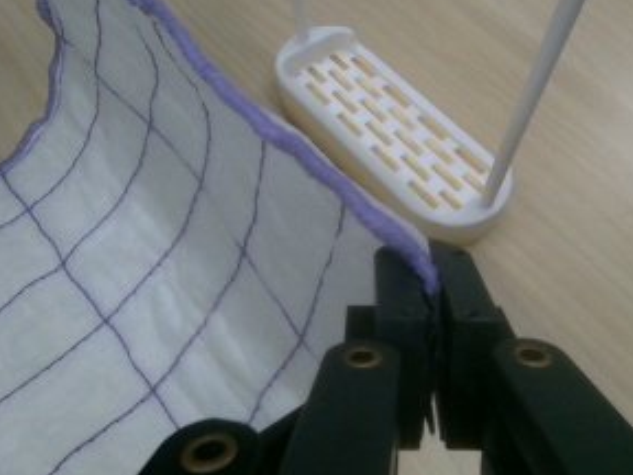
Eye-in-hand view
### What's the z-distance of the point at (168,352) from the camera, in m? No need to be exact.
~0.24 meters

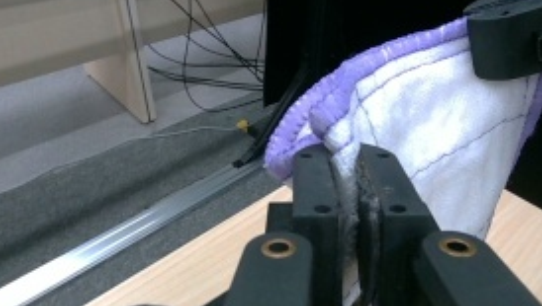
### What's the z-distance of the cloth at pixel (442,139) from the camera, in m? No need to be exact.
~0.13 meters

